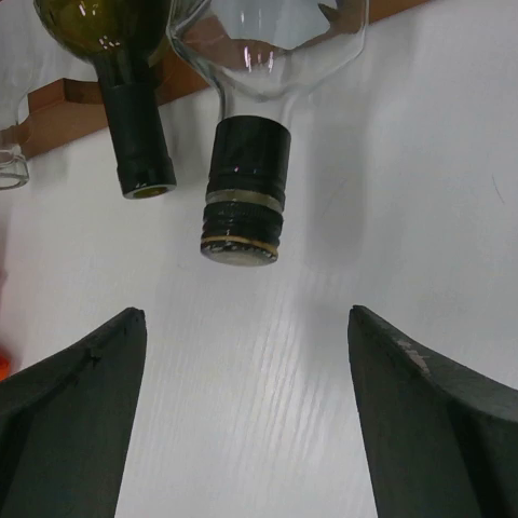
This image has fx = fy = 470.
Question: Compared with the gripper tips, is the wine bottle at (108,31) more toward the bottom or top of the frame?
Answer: Top.

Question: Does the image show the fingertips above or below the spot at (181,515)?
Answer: Above.

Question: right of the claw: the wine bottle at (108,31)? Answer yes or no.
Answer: No.

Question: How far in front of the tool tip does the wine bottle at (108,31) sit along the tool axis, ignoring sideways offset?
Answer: 6.3 in.

